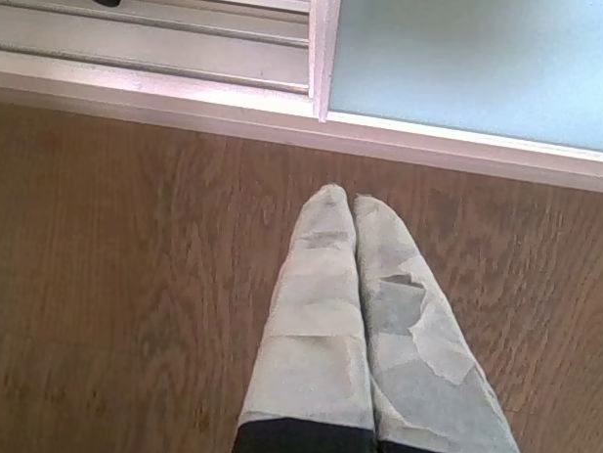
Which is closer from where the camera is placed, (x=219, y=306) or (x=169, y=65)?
(x=169, y=65)

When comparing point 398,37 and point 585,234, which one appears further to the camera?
point 585,234

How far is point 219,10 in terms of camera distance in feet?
1.80

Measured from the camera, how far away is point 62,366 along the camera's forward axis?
58.8cm

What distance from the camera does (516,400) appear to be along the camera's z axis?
1.938 feet

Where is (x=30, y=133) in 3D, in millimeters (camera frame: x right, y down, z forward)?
(-265, -90, 608)

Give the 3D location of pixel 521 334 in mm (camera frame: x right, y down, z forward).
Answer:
(209, 103, 598)

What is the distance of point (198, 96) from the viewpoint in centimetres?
54.7

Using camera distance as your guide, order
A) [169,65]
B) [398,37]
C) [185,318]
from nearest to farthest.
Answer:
[398,37], [169,65], [185,318]

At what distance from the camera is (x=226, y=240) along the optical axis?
1.975ft

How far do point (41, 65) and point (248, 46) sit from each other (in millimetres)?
182

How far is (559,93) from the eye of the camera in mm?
406

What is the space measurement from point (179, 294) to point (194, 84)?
195mm

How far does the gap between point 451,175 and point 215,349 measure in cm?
28.1

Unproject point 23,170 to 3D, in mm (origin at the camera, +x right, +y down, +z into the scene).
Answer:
(-270, -54, 605)

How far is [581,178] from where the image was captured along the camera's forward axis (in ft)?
1.91

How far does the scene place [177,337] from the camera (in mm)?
592

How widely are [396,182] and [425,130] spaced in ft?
0.30

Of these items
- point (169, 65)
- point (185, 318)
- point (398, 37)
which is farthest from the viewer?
point (185, 318)

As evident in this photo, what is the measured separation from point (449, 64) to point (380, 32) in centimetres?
5.7

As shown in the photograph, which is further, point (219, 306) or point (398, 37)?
point (219, 306)

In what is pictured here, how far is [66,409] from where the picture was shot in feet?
1.92

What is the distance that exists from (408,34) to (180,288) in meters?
0.34
